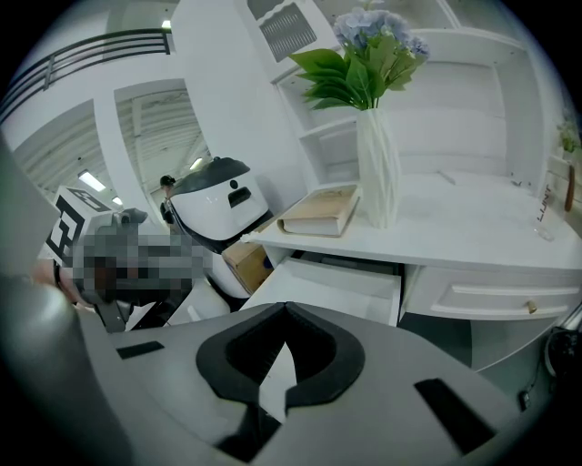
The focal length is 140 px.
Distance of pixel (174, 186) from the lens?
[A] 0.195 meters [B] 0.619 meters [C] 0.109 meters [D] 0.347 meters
B
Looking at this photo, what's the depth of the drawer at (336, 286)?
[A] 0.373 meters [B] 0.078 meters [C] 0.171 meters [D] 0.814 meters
A
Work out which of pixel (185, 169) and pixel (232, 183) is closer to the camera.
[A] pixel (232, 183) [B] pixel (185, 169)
A
